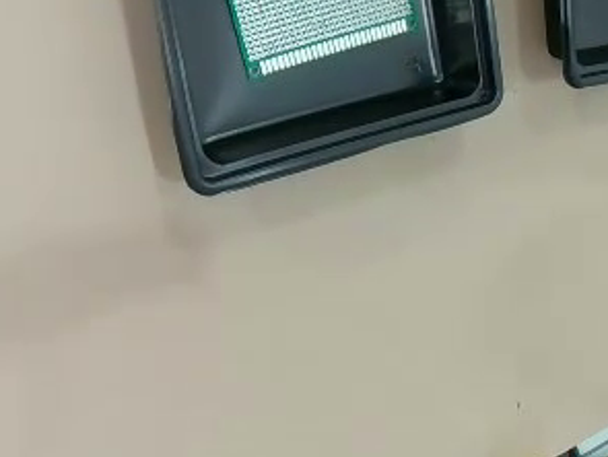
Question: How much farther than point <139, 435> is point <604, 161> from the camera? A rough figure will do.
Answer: 3 in

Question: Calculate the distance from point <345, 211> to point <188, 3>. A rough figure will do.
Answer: 4 in

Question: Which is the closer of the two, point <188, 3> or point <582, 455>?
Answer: point <188, 3>

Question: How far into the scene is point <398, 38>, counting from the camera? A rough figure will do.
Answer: 12 in

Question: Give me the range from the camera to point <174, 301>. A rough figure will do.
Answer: 12 in

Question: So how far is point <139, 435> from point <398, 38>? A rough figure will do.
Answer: 8 in

